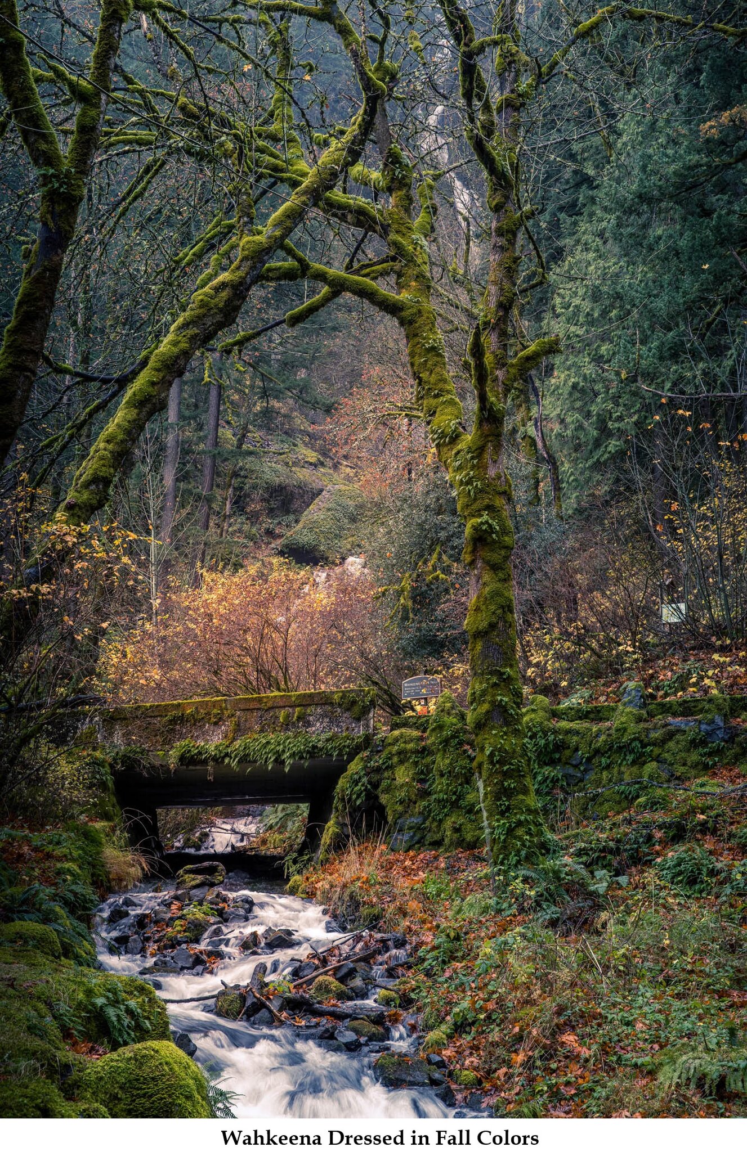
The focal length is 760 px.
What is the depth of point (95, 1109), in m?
3.201
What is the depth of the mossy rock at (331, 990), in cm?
597.7
